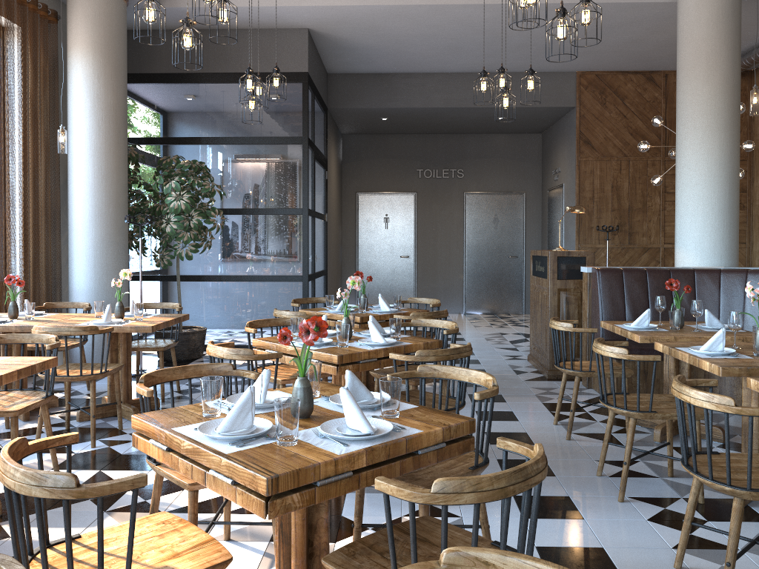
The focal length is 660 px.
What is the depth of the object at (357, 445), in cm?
207.8
